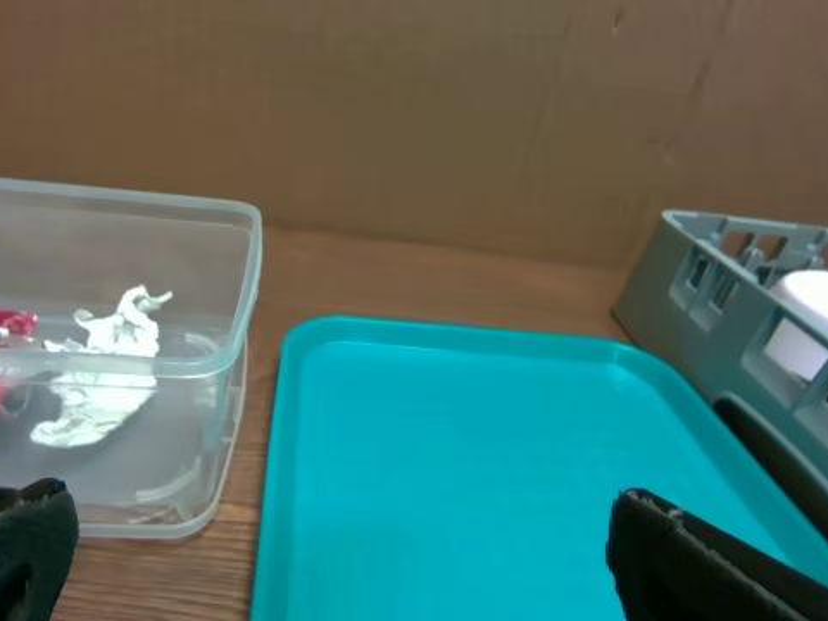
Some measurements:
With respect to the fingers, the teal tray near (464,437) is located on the right.
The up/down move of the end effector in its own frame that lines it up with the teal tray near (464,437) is 6 inches down.
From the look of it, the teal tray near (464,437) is 14 inches from the camera.
